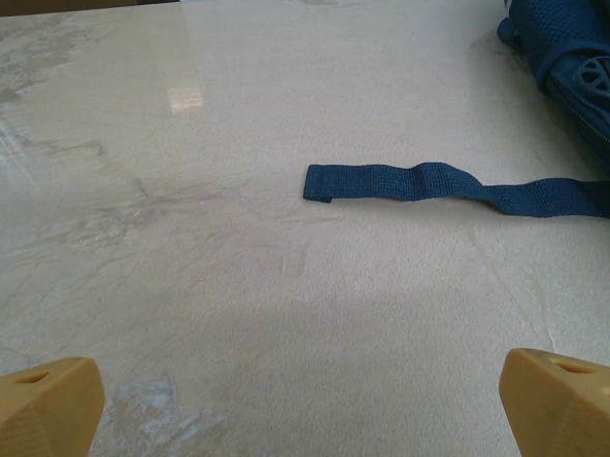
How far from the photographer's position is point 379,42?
1.019 feet

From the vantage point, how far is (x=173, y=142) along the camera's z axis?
0.242 meters

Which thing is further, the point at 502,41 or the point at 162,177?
the point at 502,41

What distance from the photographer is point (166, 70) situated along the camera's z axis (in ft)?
0.961

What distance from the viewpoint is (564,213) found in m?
0.203

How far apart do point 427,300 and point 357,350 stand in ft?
0.128

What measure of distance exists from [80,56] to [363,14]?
0.766 ft

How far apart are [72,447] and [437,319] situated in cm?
13.6

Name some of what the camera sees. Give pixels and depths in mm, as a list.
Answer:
- counter (174, 186): 219 mm

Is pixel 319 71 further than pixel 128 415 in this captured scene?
Yes

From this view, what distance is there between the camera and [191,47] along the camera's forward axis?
313 millimetres

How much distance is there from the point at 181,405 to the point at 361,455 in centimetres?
6.8

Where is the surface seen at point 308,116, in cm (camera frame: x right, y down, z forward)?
(0.2, -7.1, 25.5)

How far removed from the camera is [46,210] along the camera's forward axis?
21.1 centimetres

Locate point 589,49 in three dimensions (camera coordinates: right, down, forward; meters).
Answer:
(0.151, -0.094, 0.213)

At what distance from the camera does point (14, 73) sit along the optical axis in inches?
11.62

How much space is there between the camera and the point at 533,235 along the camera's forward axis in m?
0.196
